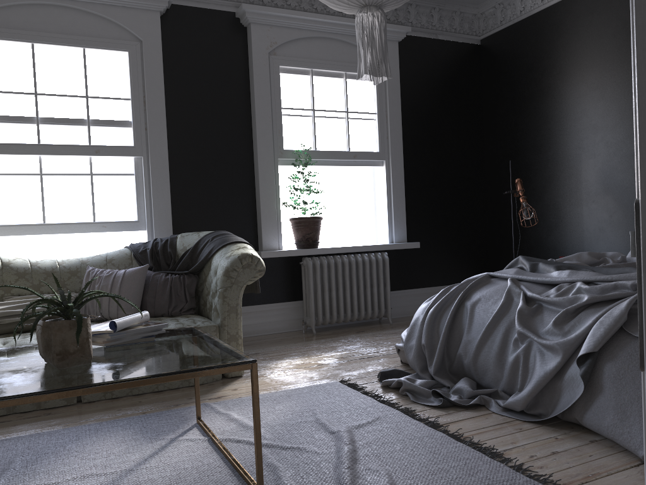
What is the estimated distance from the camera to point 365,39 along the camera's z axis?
292 cm

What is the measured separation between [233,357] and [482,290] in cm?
213

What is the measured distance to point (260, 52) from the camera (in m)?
5.93

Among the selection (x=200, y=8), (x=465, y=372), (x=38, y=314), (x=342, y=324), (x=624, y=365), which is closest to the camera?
(x=38, y=314)

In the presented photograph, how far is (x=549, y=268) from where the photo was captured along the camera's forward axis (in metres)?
3.84

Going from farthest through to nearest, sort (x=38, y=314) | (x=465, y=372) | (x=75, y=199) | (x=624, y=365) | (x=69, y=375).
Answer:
1. (x=75, y=199)
2. (x=465, y=372)
3. (x=624, y=365)
4. (x=38, y=314)
5. (x=69, y=375)

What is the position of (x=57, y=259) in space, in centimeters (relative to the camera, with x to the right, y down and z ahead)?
(-226, 5, 476)

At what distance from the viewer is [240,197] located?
599cm

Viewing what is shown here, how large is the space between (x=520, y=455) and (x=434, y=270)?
15.2 ft

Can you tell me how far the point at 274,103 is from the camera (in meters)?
6.03

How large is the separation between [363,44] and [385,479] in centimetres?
212

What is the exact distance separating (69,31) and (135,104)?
0.85 metres

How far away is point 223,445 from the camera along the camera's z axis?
109 inches

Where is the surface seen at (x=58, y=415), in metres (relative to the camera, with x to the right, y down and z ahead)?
(-1.67, 1.02, 3.53)

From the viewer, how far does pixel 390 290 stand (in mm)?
6823

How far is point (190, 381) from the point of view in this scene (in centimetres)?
406

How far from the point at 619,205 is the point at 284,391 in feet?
13.4

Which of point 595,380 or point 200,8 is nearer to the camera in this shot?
point 595,380

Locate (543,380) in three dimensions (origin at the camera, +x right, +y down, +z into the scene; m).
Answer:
(1.16, 0.67, 2.95)

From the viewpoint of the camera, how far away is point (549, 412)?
2.98 meters

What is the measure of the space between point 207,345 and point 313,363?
83.4 inches

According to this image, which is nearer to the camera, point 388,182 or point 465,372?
point 465,372

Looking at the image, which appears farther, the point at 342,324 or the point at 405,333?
the point at 342,324
